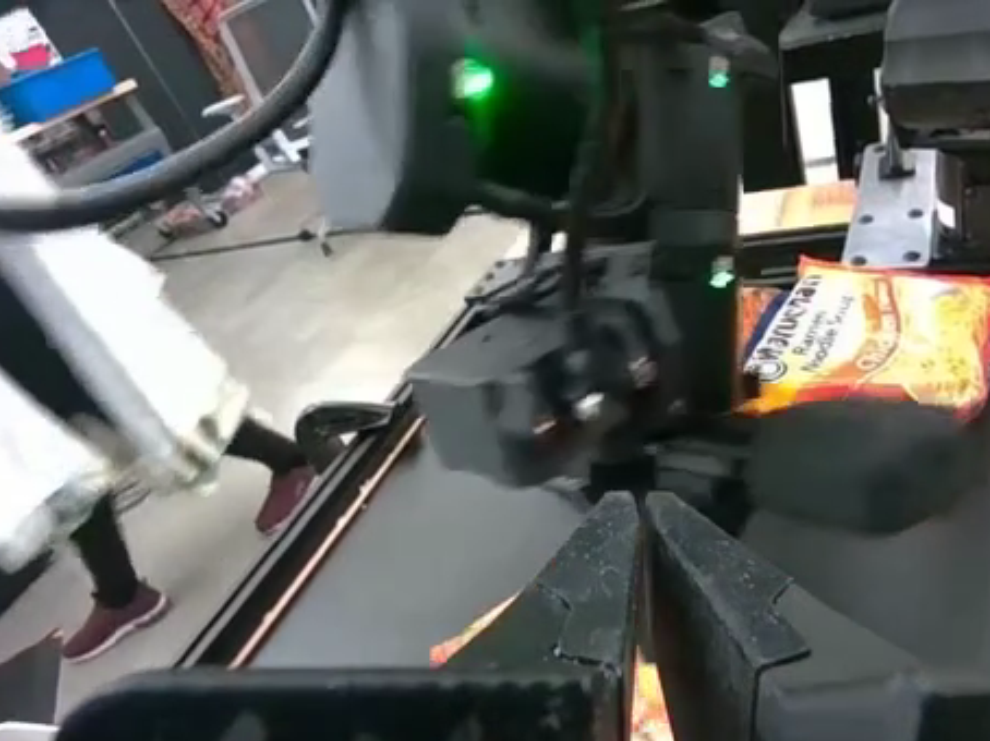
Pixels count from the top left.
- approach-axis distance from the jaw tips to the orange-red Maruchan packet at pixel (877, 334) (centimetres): 25.3
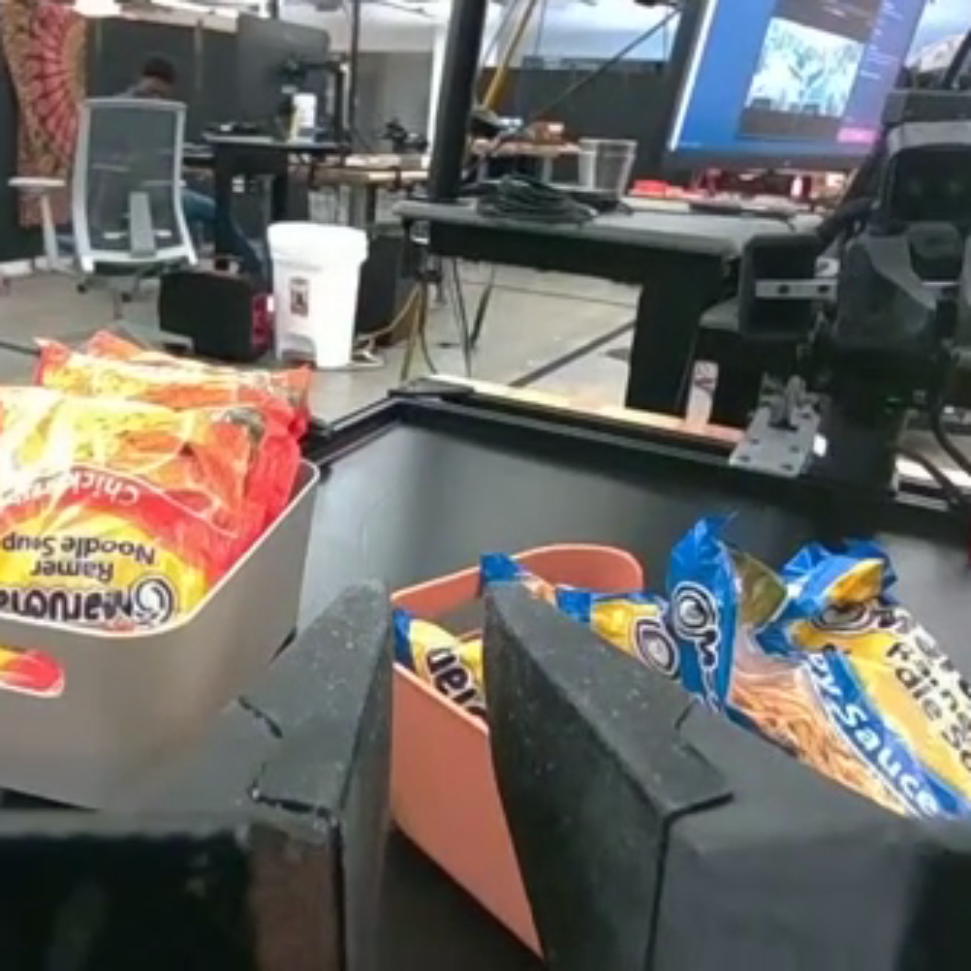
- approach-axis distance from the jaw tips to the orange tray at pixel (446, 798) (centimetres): 15.4
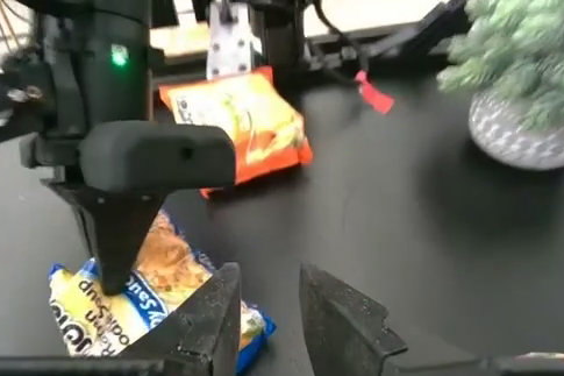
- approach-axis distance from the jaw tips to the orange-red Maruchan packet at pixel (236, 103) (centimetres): 27.9
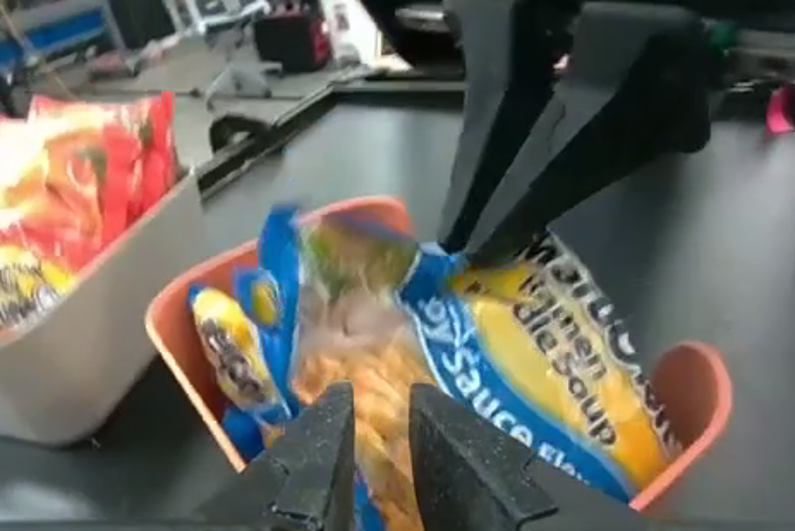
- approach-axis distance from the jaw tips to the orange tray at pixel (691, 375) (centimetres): 6.6
